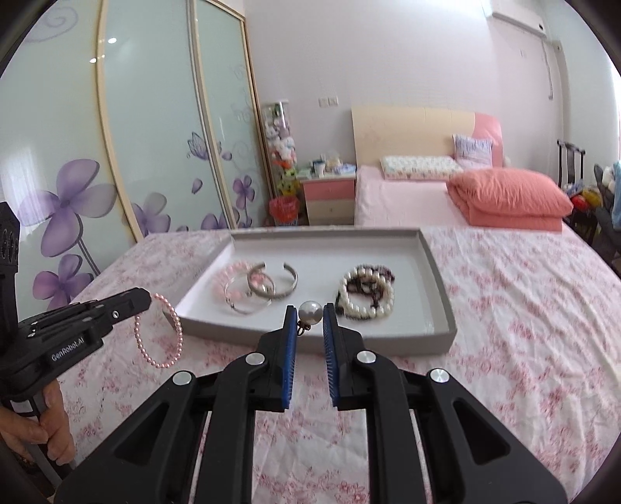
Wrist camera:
The range from the camera to the surface at (x=228, y=169) is 163 centimetres.
The surface at (x=298, y=289) and the surface at (x=163, y=98) sit about 135 centimetres from each other.
For the surface at (x=163, y=98) versus the surface at (x=214, y=101), closer to the camera is the surface at (x=163, y=98).
Between the surface at (x=404, y=312) and the surface at (x=365, y=137), the distance is 202 centimetres.
Between the surface at (x=298, y=289) and the surface at (x=365, y=137), the object deeper in the scene is the surface at (x=365, y=137).
Measured point to point, the surface at (x=214, y=101) and the surface at (x=228, y=169) are 54 centimetres apart.
Measured from the camera, the surface at (x=404, y=312) is 25 centimetres away.
